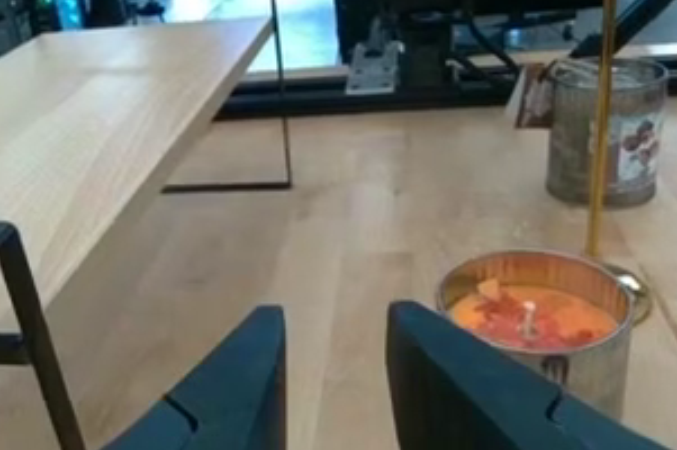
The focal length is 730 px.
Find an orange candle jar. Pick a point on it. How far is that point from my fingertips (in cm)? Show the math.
Where the fingertips would meet: at (330, 328), depth ≈ 11.0 cm
Orange candle jar: at (538, 302), depth ≈ 31.1 cm
Forward = object depth - fingertip depth = 31.1 - 11.0 = 20.1 cm
Right of the fingertips ≈ 10.8 cm
Down from the fingertips ≈ 2.5 cm
Straight-line distance = √(forward² + right² + down²) = √(20.1² + 10.8² + 2.5²) = 23.0 cm
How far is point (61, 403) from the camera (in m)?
0.22
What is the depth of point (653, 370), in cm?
37.2
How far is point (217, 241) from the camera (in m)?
0.55
